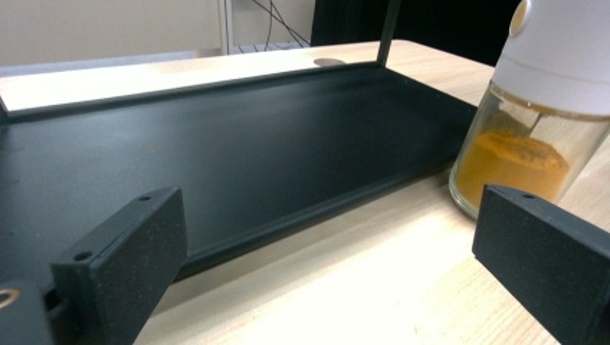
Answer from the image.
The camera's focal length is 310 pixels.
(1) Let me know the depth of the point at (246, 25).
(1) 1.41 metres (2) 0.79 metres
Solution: (1)
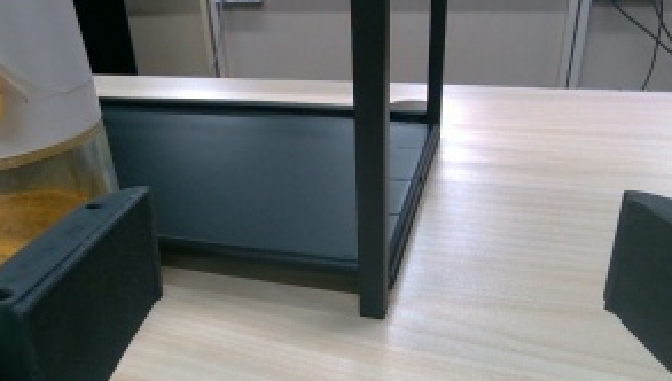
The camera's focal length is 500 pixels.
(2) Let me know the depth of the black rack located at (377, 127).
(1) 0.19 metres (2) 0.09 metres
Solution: (1)
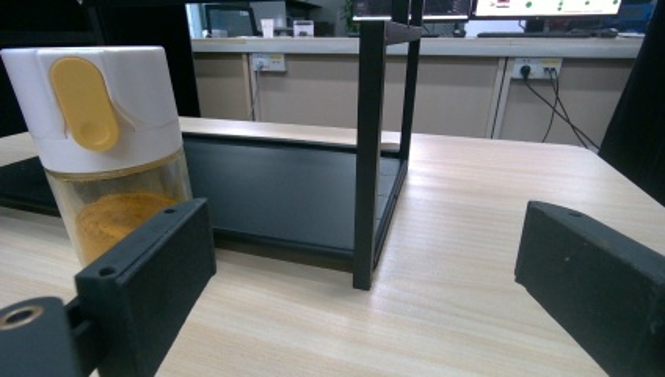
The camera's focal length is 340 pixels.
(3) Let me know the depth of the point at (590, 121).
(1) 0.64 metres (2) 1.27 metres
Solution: (2)
